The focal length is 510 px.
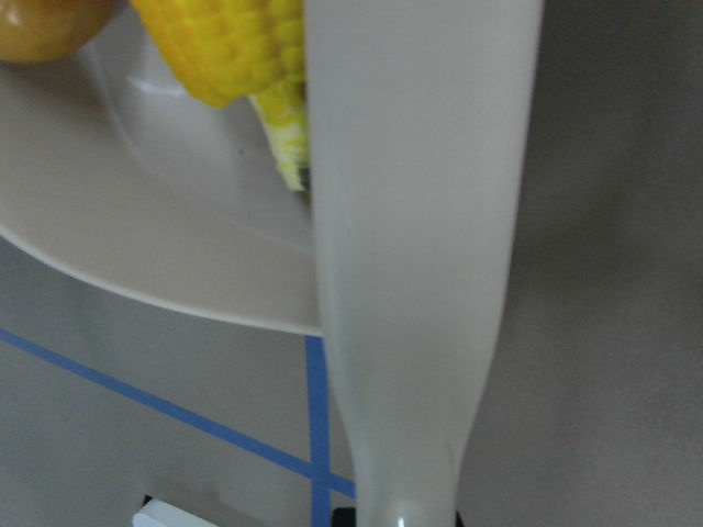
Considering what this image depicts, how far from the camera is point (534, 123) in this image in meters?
0.133

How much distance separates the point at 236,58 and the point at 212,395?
179mm

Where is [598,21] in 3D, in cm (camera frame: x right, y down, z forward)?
(5.7, -5.6, 11.8)

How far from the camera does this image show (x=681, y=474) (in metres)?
0.152

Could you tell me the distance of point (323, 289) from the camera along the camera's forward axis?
0.364 feet

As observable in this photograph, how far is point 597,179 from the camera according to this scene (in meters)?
0.131

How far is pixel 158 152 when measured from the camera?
0.623ft

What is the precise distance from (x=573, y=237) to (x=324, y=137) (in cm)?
7.9

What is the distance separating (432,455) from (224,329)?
137 mm

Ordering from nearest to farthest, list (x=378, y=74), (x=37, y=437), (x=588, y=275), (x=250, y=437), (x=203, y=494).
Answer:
(x=378, y=74), (x=588, y=275), (x=250, y=437), (x=203, y=494), (x=37, y=437)

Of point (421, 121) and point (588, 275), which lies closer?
point (421, 121)

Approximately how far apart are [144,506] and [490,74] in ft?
1.102

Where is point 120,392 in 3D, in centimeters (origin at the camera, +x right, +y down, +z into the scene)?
(-13.4, 7.5, 29.3)

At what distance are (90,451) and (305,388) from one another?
216 mm

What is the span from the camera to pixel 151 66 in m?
0.180

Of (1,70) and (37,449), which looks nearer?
(1,70)

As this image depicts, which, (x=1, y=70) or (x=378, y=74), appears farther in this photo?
(x=1, y=70)

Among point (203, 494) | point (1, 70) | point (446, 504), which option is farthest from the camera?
point (203, 494)

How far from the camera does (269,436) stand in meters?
0.241

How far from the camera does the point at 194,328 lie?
0.237 metres

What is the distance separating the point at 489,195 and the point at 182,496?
0.945ft

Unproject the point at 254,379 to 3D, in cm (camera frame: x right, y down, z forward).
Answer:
(-4.5, 5.3, 23.0)

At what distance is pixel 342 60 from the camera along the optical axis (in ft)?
0.302
